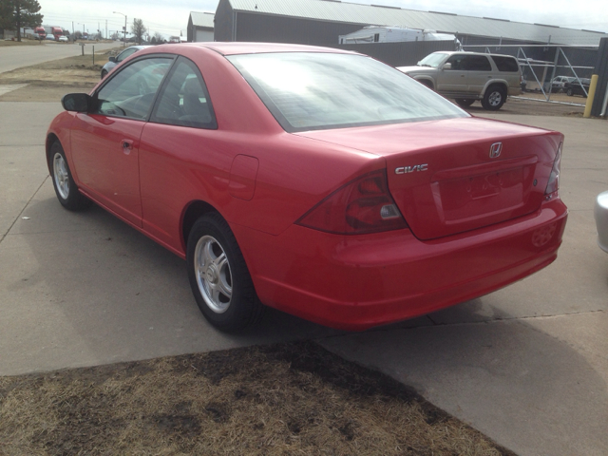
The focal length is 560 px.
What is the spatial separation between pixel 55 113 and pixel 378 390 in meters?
11.9

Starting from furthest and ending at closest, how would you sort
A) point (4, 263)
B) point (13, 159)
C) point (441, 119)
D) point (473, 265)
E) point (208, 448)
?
point (13, 159) > point (4, 263) > point (441, 119) > point (473, 265) > point (208, 448)

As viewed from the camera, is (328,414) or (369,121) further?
(369,121)

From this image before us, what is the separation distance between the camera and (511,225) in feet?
9.18

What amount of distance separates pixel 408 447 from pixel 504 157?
1.39 meters

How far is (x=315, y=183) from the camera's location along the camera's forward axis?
233cm

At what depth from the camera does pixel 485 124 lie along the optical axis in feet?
9.77

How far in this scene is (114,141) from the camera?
12.8 ft

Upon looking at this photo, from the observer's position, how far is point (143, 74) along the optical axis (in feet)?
13.2

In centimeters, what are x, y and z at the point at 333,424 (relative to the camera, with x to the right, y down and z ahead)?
(13, 83, 237)

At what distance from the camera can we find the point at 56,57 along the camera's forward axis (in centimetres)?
4438

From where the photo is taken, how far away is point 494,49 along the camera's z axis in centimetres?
3975

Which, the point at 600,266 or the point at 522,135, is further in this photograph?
the point at 600,266

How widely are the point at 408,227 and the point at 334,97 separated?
1020mm

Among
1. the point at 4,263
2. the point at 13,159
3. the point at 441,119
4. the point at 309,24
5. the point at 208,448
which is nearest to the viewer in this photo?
the point at 208,448

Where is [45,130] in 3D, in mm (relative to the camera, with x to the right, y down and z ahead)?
(-4653, -1750, 10078)

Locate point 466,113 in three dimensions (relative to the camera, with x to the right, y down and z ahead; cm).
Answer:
(102, -72, 353)

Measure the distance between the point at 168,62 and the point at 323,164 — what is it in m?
1.86

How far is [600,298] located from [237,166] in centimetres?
269

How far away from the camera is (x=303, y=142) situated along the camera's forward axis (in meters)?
2.53

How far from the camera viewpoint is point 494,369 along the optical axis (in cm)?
287

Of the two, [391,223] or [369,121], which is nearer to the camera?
[391,223]

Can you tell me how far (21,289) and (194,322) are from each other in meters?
1.24
